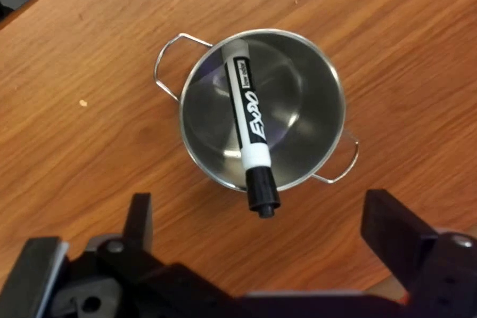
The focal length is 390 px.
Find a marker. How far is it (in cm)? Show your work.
Pixel: (256, 160)
Edges: (236, 131), (263, 126)
Size in the image = sqrt((263 - 236)^2 + (131 - 126)^2) = 27 px
Physical size: about 1.6 cm
Distance = focal length * physical size / size in the image = 390 * 1.6 / 27 = 23.1 cm
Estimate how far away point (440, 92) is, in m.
0.29
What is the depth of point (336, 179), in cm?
30.3
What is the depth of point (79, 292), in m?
0.10
